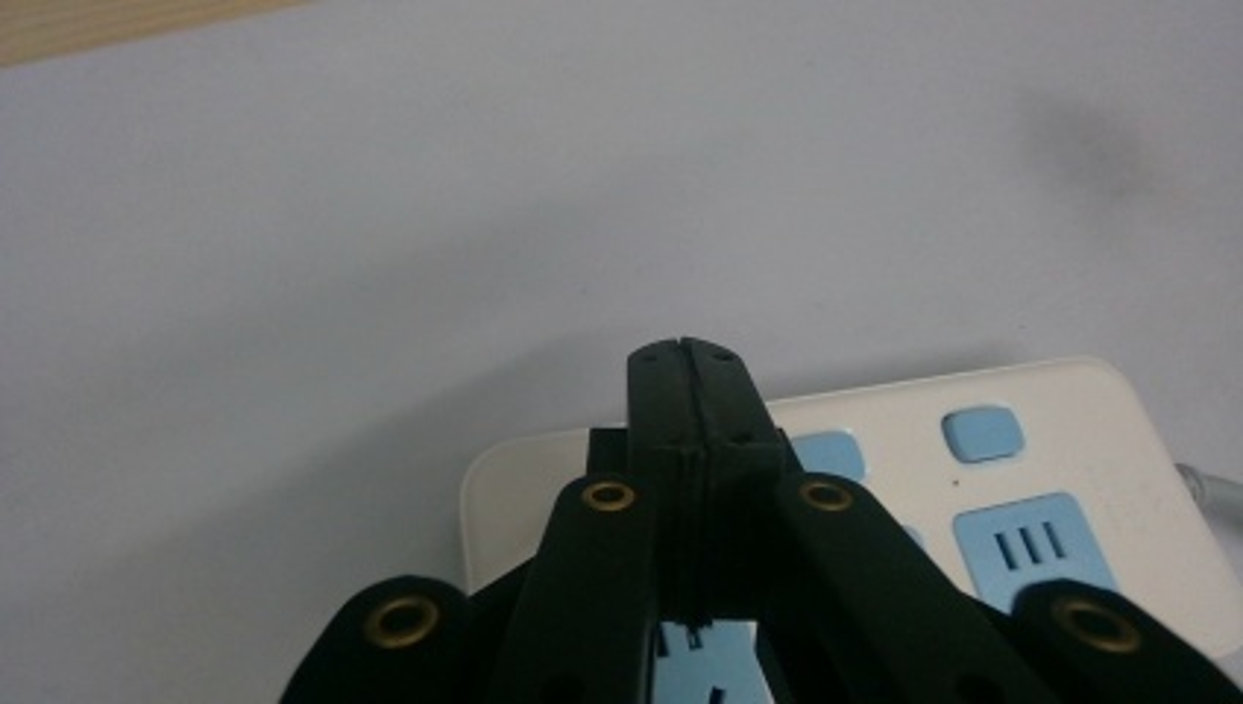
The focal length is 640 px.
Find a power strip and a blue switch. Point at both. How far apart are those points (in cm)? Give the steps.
Power strip: pixel (1012, 462), depth ≈ 14.3 cm
Blue switch: pixel (980, 429), depth ≈ 14.5 cm
Offset in the image plane ≈ 1.0 cm
Depth offset = 14.5 - 14.3 = 0.2 cm
Total distance = √(offset in the image plane² + depth offset²) = √(1.0² + 0.2²) = 1.0 cm
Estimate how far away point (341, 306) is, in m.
0.163
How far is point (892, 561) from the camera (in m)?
0.062
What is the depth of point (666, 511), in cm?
7.9
